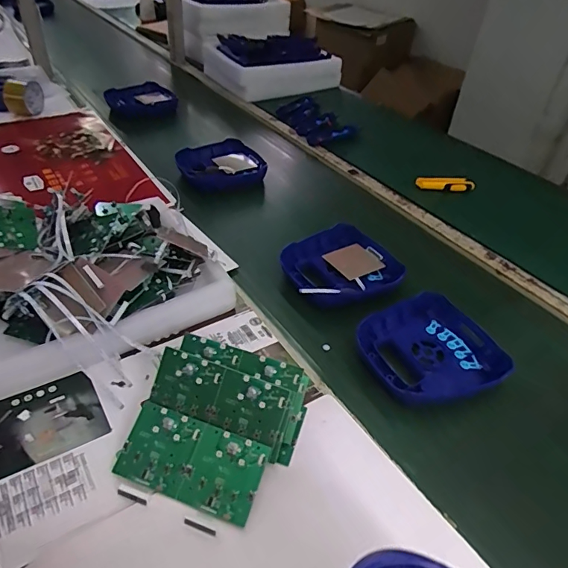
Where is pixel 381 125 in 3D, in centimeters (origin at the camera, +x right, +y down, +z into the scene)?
(26.7, -43.7, 125.7)

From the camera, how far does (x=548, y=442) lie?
554 mm

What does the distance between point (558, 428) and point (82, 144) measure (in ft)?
3.46

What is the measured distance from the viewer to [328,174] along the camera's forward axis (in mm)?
1134

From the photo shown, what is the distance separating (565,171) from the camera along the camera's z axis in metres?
1.82

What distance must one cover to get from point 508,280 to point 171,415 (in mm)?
598

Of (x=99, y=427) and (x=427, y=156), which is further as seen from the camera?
(x=427, y=156)

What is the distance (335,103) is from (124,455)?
3.833ft

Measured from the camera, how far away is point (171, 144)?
1438mm

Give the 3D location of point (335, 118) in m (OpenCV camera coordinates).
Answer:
(0.138, -0.450, 1.233)

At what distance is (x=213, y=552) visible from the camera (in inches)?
16.84

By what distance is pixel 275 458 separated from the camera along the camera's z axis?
0.48 meters

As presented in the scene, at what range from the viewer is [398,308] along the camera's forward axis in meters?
0.68

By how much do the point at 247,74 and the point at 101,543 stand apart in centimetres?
117.4

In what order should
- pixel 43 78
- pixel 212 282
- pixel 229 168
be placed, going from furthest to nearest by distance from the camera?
pixel 43 78
pixel 229 168
pixel 212 282

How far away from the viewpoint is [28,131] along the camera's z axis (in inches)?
43.91

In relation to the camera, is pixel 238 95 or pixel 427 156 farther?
pixel 238 95

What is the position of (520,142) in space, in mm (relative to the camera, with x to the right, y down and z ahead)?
(1043, -628, 2040)

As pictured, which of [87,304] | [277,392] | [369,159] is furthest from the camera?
[369,159]

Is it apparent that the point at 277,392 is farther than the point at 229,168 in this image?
No

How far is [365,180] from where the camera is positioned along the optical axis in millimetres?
1007

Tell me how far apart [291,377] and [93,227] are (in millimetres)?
340

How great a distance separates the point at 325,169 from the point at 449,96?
58.09 inches
